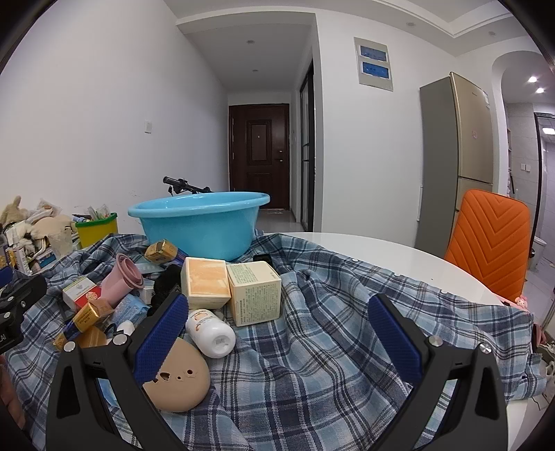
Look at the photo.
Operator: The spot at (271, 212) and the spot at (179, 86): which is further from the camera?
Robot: The spot at (271, 212)
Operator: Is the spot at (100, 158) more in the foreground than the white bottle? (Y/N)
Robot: N
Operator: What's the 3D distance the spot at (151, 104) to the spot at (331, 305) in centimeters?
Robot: Approximately 164 cm
